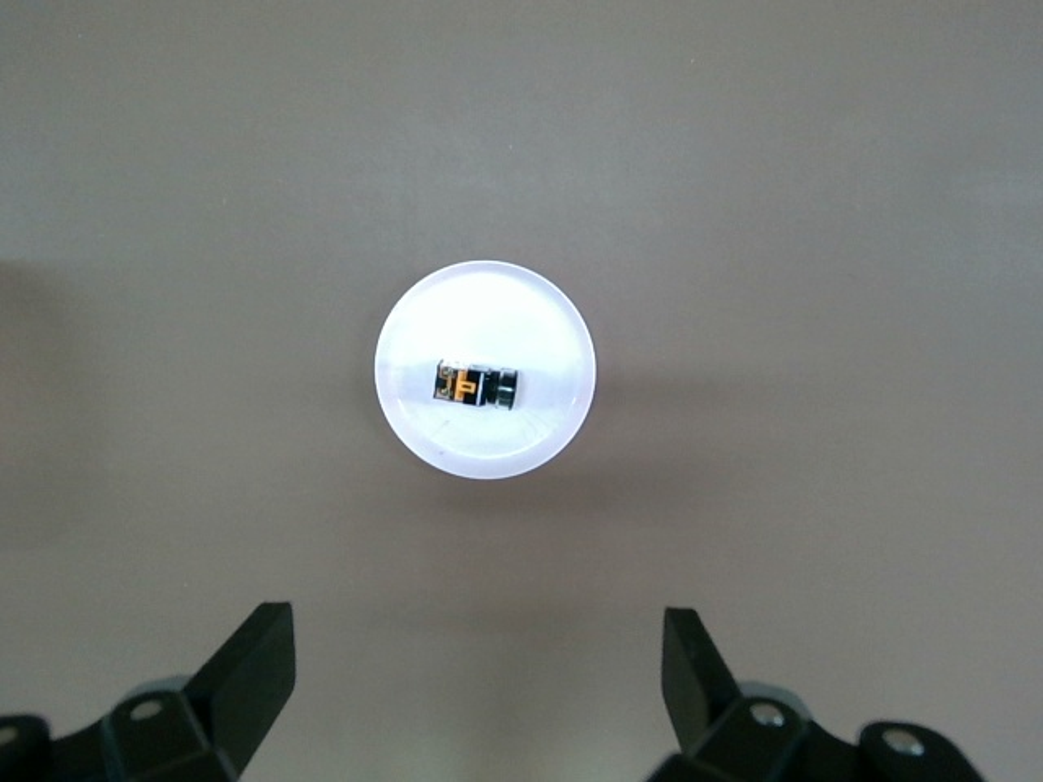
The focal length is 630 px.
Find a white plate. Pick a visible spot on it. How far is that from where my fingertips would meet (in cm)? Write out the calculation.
Where the fingertips would meet: at (484, 623), depth ≈ 16.4 cm
White plate: at (479, 313), depth ≈ 52.8 cm
Ahead = object depth − fingertip depth = 52.8 − 16.4 = 36.4 cm
Right of the fingertips ≈ -2.7 cm
Down from the fingertips ≈ -12.7 cm
Straight-line distance = √(ahead² + right² + down²) = √(36.4² + (-2.7)² + (-12.7)²) = 38.6 cm
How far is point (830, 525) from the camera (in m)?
0.569
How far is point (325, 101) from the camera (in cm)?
50.5
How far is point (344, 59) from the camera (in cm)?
49.9
